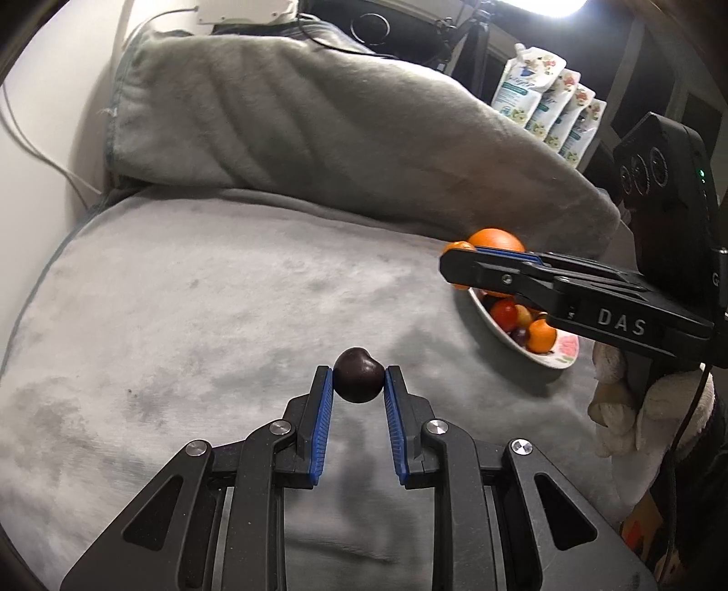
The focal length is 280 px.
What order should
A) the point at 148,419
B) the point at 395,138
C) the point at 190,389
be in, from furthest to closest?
the point at 395,138 > the point at 190,389 > the point at 148,419

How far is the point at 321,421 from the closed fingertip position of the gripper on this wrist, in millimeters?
48

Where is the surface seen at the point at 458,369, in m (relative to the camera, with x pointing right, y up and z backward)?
(0.084, -0.056, -0.217)

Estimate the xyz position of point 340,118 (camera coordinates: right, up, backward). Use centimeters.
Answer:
(-1.8, 18.3, -23.3)

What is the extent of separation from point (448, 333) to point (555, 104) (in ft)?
1.810

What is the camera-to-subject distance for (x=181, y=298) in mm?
182

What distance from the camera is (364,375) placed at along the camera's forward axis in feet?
0.373

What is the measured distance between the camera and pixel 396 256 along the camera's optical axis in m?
0.300

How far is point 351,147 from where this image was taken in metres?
0.257

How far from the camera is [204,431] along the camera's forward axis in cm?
12.8

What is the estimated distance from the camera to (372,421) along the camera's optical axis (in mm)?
167

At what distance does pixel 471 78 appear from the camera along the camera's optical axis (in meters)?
0.293

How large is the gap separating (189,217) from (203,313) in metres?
0.130

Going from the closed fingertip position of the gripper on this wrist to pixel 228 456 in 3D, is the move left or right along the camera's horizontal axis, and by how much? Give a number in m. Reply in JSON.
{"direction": "left", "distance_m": 0.038}

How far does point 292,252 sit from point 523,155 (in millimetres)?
308

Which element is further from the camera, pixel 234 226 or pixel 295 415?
pixel 234 226

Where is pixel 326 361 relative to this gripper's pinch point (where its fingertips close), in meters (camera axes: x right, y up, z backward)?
(-0.022, -0.006, -0.058)

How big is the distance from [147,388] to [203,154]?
245mm

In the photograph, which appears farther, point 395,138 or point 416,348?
point 395,138

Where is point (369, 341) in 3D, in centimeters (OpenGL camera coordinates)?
(0.8, -3.0, -21.1)

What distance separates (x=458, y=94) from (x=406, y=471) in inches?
13.09

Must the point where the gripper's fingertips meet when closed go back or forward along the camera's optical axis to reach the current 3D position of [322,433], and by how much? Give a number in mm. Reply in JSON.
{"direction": "back", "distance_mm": 47}

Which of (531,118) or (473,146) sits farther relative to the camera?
(531,118)

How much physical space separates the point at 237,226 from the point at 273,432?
23.4 centimetres

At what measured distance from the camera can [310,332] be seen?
201 millimetres

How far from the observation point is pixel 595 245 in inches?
16.02

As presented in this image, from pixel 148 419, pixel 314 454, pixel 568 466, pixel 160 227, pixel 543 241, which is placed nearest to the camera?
pixel 314 454
